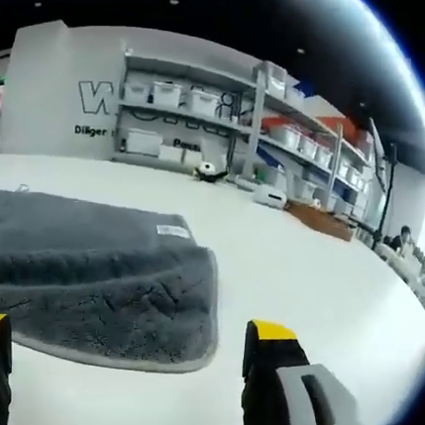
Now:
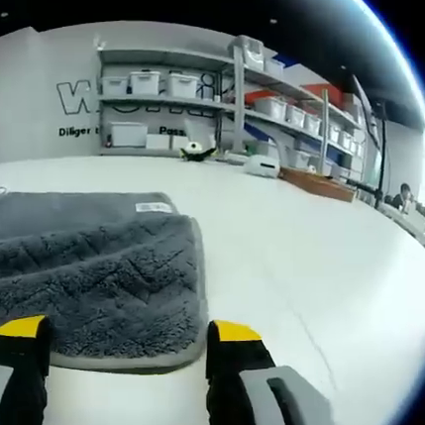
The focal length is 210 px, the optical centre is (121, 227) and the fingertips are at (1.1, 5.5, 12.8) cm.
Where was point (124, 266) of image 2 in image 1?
[157, 288]
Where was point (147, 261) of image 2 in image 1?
[175, 285]
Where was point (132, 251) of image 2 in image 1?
[164, 275]
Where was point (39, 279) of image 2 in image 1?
[82, 292]
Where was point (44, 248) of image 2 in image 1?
[84, 262]
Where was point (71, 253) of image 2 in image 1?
[110, 270]
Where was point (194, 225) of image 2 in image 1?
[213, 257]
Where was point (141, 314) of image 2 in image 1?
[168, 328]
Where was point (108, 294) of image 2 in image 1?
[143, 310]
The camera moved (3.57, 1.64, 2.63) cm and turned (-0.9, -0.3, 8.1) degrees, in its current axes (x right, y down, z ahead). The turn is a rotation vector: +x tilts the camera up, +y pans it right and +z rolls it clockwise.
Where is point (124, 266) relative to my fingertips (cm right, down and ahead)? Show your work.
In image 1: (157, 288)
Lens distortion: small
Without the rotation = (157, 288) rotated by (0.9, 0.3, -8.1) degrees = (166, 279)
Shift in x = 166 - 124 = 42 px
Pixels from centre = 166 - 121 = 45 px
Depth = (focal length · move right - pixels from centre · move ahead) / shift = (210 · 3.57 - 45 · 2.63) / 42 = (749.7 - 118.35) / 42 = 631.35 / 42 = 15.0 cm
Right of the camera = (x - centre x) · depth / focal length = (124 - 121) · 15.0 / 210 = 0.2 cm
Down from the camera = (y - centre y) · depth / focal length = (266 - 227) · 15.0 / 210 = 2.8 cm
Offset = (right, down, depth) - fingertips = (0.2, 2.8, 15.0) - (1.1, 5.5, 12.8) = (-0.9, -2.7, 2.2) cm
Between the fingers? no
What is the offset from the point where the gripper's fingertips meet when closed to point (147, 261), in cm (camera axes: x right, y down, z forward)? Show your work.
In image 1: (175, 285)
Lens distortion: too large to triangulate
Estimated depth ≈ 14.4 cm
Right of the camera = (x - centre x) · depth / focal length = (147 - 121) · 14.4 / 210 = 1.8 cm
Down from the camera = (y - centre y) · depth / focal length = (261 - 227) · 14.4 / 210 = 2.3 cm
Offset = (right, down, depth) - fingertips = (1.8, 2.3, 14.4) - (1.1, 5.5, 12.8) = (0.7, -3.2, 1.6) cm
Between the fingers? no
